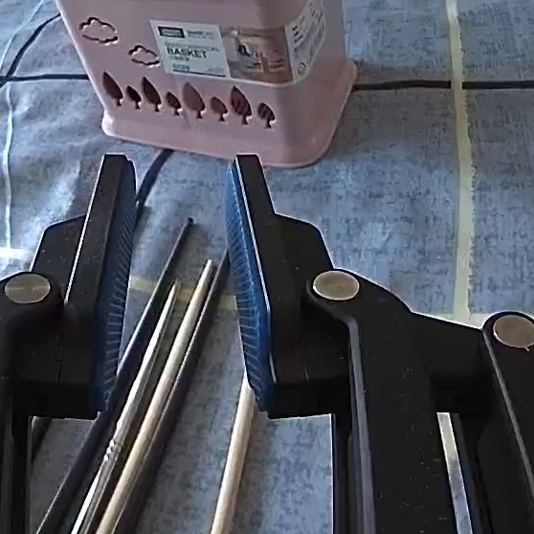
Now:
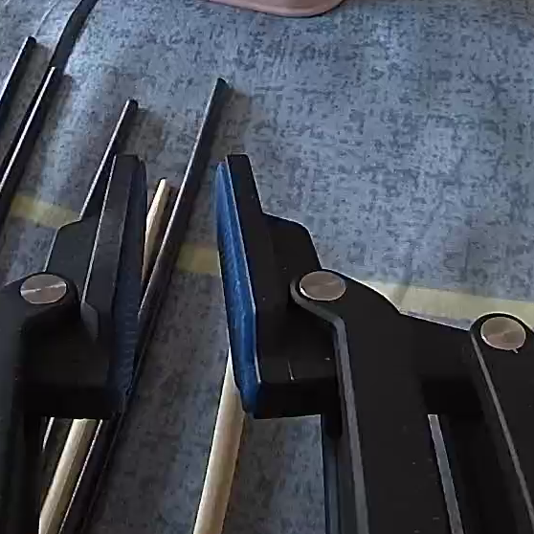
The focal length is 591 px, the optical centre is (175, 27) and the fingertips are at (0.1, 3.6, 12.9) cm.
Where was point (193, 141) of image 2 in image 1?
[227, 240]
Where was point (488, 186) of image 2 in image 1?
[404, 252]
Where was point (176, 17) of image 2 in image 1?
[216, 171]
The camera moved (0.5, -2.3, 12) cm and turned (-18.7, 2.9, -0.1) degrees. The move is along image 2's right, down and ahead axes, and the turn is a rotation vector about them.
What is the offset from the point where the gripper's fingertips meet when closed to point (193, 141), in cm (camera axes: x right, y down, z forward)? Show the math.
Same point in image 1: (227, 240)
Lens distortion: too large to triangulate
Depth by eye ≈ 16.8 cm
Right of the camera = (x - centre x) × depth / focal length = (193 - 175) × 16.8 / 591 = 0.5 cm
Down from the camera = (y - centre y) × depth / focal length = (141 - 27) × 16.8 / 591 = 3.2 cm
From the fingertips = (right, down, depth) - fingertips = (0.5, 3.2, 16.8) - (0.1, 3.6, 12.9) = (0.4, -0.4, 3.9) cm
Between the fingers? no
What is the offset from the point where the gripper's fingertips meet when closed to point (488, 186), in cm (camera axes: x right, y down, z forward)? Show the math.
Same point in image 1: (404, 252)
Lens distortion: too large to triangulate
Depth by eye ≈ 13.6 cm
Right of the camera ≈ 8.3 cm
Down from the camera ≈ 4.2 cm
From the fingertips = (right, down, depth) - fingertips = (8.3, 4.2, 13.6) - (0.1, 3.6, 12.9) = (8.2, 0.6, 0.7) cm
Between the fingers? no
